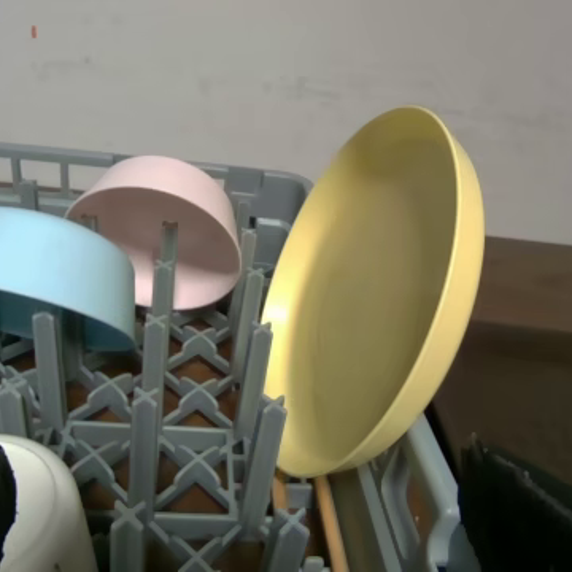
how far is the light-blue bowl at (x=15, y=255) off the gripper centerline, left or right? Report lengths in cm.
10.1 centimeters to the left
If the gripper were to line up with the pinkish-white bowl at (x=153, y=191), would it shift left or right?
Left
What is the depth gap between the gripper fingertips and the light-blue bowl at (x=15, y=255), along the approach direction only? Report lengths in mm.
Approx. 150 millimeters
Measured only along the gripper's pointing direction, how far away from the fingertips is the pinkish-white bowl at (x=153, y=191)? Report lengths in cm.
Approx. 24.1 centimeters
